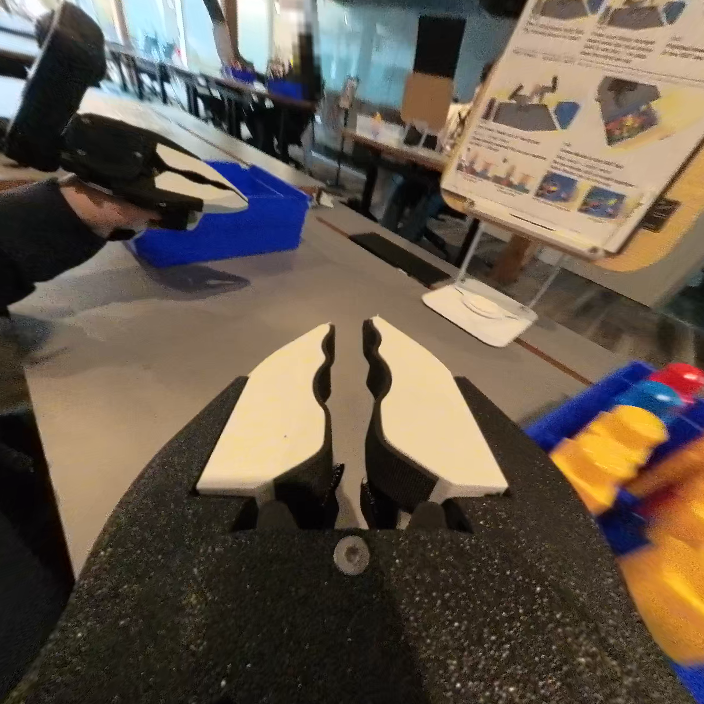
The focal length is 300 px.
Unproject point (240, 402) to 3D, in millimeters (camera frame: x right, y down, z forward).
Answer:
(-32, 14, 84)

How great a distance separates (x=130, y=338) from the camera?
33.3 centimetres

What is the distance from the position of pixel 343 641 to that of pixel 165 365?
341 mm

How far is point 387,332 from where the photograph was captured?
11.5 centimetres

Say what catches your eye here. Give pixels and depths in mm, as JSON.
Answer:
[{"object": "dark sleeve", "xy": [38, 236], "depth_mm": 276}, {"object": "blue bin", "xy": [571, 411], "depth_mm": 250}]

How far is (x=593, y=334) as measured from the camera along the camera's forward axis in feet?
7.212

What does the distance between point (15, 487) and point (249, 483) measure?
0.813ft

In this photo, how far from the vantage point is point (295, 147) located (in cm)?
465.6

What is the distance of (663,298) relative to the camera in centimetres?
283.8

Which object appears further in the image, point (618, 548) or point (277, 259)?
point (277, 259)

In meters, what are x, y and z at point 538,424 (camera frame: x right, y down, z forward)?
(0.138, 0.054, 0.219)

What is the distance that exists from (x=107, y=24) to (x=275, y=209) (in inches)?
275.42

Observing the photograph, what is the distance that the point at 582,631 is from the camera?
0.133ft

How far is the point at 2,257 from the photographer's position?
269mm

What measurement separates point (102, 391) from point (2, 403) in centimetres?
102.9

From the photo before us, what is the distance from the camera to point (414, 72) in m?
1.748

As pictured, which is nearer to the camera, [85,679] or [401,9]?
[85,679]

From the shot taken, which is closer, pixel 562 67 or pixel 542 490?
pixel 542 490
